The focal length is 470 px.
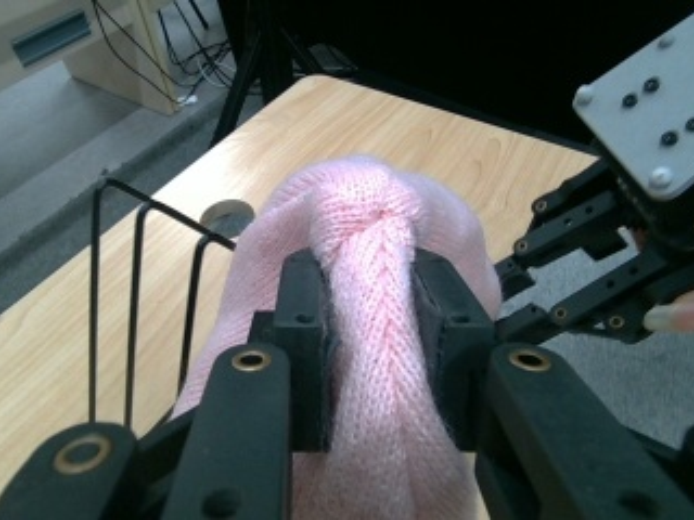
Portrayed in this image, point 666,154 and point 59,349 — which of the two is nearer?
point 666,154

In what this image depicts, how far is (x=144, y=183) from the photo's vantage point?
1.33m

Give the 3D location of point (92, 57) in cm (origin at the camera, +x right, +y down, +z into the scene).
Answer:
(-88.2, -70.1, 155.8)

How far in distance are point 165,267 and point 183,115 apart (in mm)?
1318

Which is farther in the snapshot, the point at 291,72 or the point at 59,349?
the point at 291,72

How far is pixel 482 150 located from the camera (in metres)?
0.47

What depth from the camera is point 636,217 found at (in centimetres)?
21.4

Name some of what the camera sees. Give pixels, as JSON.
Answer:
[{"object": "pink knit hat", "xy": [365, 232]}, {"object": "wire rack", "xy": [133, 282]}]

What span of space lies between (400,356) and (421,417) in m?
0.01

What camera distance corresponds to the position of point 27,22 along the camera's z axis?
1077mm

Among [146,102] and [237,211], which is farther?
[146,102]

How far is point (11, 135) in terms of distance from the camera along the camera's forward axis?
1.48 metres

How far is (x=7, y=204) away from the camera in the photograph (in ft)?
4.17

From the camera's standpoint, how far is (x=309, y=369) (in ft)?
0.25

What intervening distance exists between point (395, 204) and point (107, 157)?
1532mm

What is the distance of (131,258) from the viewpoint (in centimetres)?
38.8

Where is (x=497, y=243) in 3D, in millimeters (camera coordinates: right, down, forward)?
(122, -13, 392)
